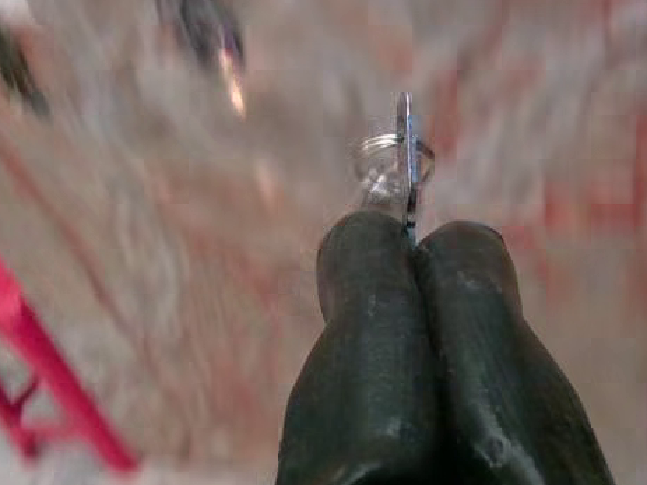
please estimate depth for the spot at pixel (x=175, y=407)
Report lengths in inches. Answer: 29.7in
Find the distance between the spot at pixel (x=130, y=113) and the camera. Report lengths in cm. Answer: 49.5cm
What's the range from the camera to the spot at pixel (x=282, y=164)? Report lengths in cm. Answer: 46.5cm
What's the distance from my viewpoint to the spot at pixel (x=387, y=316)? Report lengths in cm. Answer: 6.8cm
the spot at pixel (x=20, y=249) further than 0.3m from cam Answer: yes
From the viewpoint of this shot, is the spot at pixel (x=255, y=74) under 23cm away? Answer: no
